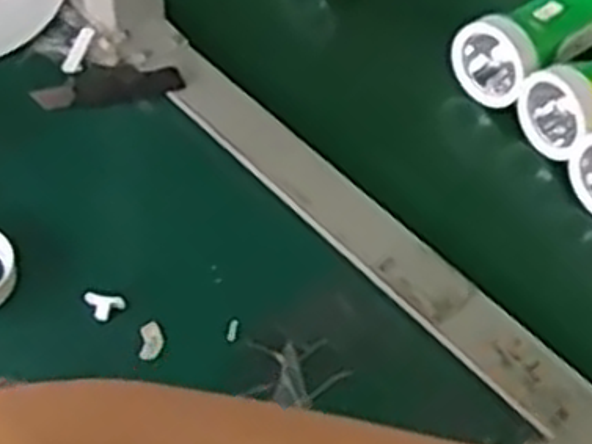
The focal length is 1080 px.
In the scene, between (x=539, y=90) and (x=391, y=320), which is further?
(x=539, y=90)

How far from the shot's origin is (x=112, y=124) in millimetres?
662

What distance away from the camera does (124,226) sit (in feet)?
1.967

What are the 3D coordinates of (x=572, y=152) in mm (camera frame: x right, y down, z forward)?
(157, -40, 633)

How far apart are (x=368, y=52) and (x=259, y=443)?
482 millimetres

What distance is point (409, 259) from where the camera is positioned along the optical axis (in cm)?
60.0

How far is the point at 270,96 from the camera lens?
32.32 inches

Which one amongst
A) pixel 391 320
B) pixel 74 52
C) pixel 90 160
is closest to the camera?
pixel 391 320

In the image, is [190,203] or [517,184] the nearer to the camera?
[190,203]

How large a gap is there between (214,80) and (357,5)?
16.5 centimetres

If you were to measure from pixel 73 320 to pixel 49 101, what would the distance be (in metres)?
0.180

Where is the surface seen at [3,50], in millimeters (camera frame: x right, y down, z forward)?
(-195, -114, 711)

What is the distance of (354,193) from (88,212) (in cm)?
15.4

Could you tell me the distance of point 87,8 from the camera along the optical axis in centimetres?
72.2

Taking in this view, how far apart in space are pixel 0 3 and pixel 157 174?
20.3 cm

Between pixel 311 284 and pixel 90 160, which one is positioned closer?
pixel 311 284

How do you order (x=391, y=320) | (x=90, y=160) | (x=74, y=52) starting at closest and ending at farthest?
(x=391, y=320) < (x=90, y=160) < (x=74, y=52)

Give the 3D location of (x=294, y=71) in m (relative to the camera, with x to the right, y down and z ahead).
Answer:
(-0.001, -0.113, 0.818)

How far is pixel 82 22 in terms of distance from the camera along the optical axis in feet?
2.376

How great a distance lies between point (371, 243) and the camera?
23.87 inches

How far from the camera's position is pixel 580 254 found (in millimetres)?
672

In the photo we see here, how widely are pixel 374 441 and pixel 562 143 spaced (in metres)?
0.321

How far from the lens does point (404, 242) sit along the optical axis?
0.608m
